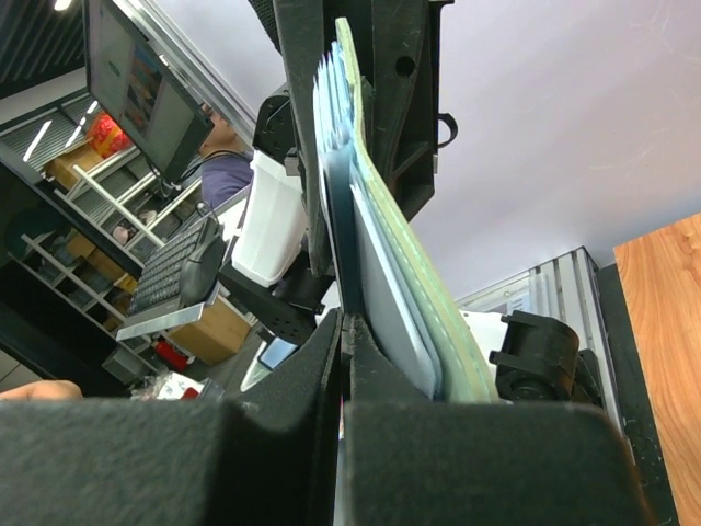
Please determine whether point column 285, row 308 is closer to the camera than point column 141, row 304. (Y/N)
Y
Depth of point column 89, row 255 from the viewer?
It's about 432.4 cm away.
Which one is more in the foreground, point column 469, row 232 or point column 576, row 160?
I'd say point column 576, row 160.
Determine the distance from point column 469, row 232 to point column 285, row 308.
About 37.2 cm, straight-line.
